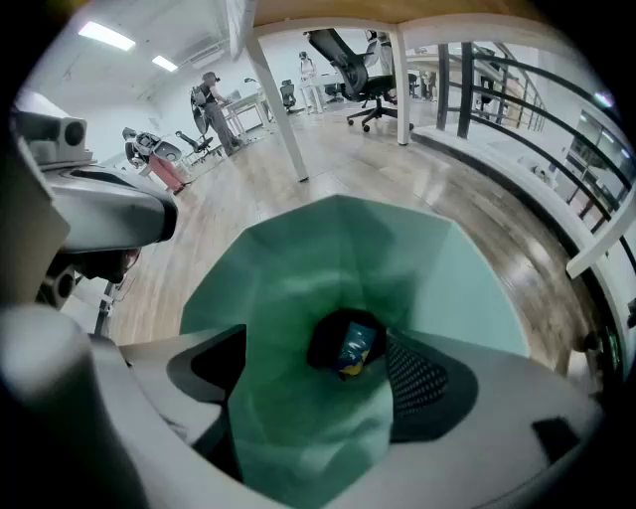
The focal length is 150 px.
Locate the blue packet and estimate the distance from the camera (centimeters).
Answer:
[357, 348], 23.2 centimeters

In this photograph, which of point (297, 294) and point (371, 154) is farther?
point (371, 154)

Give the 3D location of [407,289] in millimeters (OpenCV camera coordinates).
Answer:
(105, 41, 153)

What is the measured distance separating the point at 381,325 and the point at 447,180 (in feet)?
2.20

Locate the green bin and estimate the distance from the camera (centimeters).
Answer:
(298, 259), 16.8 centimeters

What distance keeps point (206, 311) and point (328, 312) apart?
0.22 metres

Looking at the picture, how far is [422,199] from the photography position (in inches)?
18.15

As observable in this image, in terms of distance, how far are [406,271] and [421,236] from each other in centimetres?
5.3

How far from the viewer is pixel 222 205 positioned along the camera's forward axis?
0.87 m

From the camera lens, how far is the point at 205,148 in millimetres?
2932

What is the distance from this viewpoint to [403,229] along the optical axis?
10.3 cm

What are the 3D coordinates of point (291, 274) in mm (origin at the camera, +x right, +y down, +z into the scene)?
(-29, 26, 180)

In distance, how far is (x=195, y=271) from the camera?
1.896ft

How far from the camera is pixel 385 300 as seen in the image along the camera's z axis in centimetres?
21.0

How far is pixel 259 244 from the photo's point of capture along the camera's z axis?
0.14 meters

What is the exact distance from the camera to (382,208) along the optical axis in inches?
3.94

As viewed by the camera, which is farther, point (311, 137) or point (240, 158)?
point (240, 158)

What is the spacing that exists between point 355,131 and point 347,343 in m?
1.44
